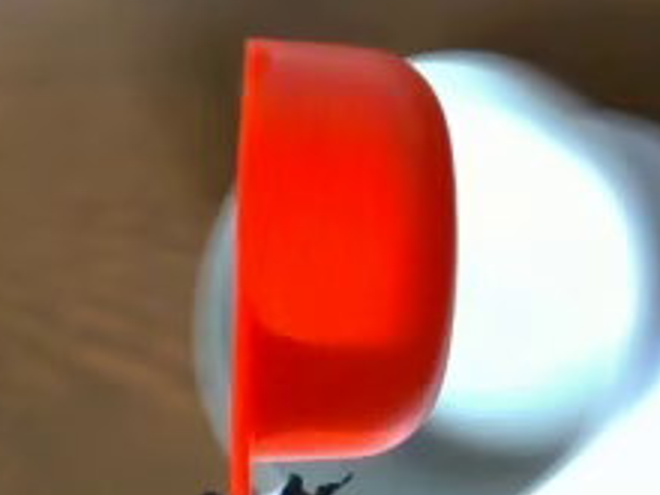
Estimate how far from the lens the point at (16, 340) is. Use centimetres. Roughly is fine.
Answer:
The estimated depth of the point at (16, 340) from the camera is 44cm.
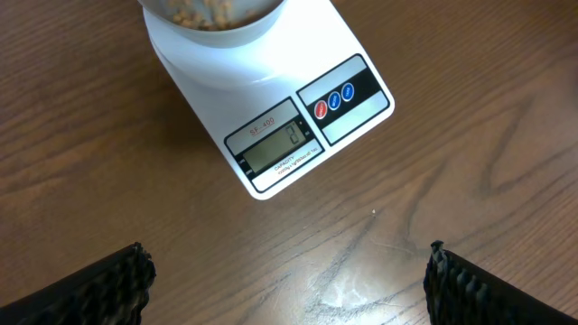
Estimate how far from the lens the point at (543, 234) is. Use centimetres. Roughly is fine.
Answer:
The estimated depth of the point at (543, 234) from the camera is 28cm.
